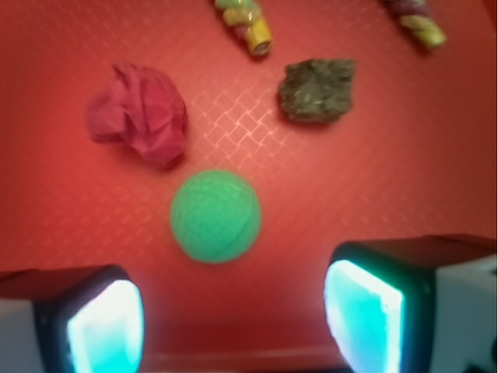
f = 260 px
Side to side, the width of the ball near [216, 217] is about 3.7cm.
